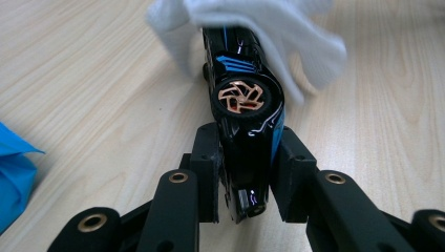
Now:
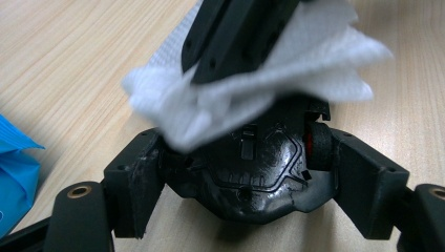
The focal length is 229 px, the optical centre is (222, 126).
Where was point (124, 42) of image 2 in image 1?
[119, 60]
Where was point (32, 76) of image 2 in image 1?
[24, 86]
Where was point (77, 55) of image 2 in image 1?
[72, 68]
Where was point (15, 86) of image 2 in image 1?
[6, 95]
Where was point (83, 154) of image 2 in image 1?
[78, 162]
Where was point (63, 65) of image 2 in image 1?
[58, 77]
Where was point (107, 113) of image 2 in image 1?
[103, 124]
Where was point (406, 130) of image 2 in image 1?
[364, 146]
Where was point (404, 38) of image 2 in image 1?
[361, 72]
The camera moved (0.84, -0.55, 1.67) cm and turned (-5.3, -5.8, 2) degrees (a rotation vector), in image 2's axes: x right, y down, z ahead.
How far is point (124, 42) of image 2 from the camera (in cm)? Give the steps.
In image 1: (119, 60)
Lens distortion: small
With the camera's turn undone = (119, 60) rotated by (5.3, 5.8, -2) degrees = (141, 43)
Shift in x = 141 - 124 = 17 px
Pixels from centre = 141 - 222 = -81 px
Depth = (focal length × move right - pixels from centre × move ahead) / shift = (229 × 0.84 - (-81) × 1.67) / 17 = (192.36 - (-135.27)) / 17 = 327.63 / 17 = 19.3 cm
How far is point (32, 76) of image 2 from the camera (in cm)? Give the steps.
In image 1: (24, 86)
Lens distortion: small
With the camera's turn undone = (24, 86) rotated by (5.3, 5.8, -2) degrees = (57, 74)
Shift in x = 57 - 32 = 25 px
Pixels from centre = 57 - 222 = -165 px
Depth = (focal length × move right - pixels from centre × move ahead) / shift = (229 × 0.84 - (-165) × 1.67) / 25 = (192.36 - (-275.55)) / 25 = 467.91 / 25 = 18.7 cm
